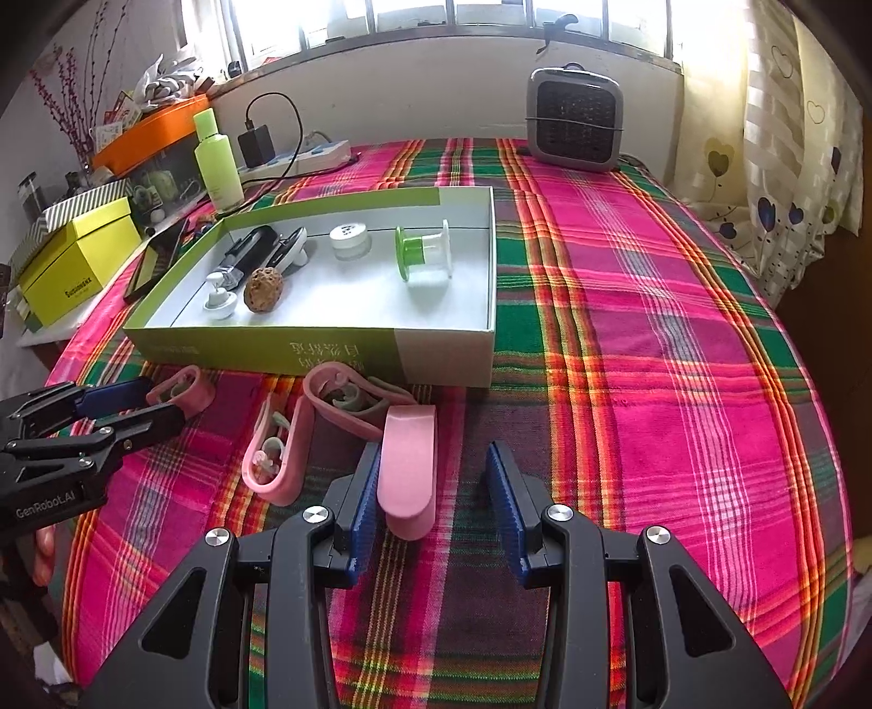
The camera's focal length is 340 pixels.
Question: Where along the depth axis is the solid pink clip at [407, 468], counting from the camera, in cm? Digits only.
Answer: 10

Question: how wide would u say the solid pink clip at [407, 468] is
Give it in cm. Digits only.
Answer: 2

